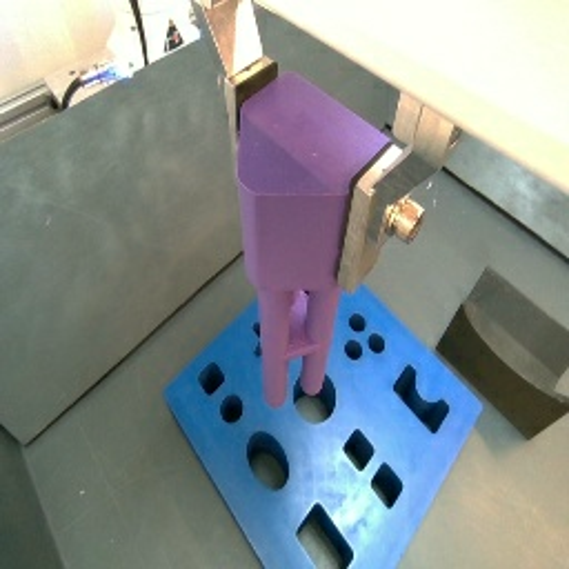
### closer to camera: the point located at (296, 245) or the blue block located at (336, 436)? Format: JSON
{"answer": "point located at (296, 245)"}

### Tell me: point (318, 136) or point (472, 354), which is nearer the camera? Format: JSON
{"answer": "point (318, 136)"}

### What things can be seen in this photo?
There is a purple block with prongs held in metal gripper jaws, a blue board with holes, a dark grey block with a curved face, and grey panels.

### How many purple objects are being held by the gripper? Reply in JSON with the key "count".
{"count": 1}

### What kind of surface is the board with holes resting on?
It rests on a plain grey surface with upright grey panels around it.

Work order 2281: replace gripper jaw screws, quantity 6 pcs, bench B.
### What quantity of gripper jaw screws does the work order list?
The work order lists 6 pcs of gripper jaw screws.

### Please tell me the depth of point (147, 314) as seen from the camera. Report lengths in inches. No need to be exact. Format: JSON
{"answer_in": 16}

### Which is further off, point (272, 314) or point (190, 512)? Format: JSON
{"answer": "point (190, 512)"}

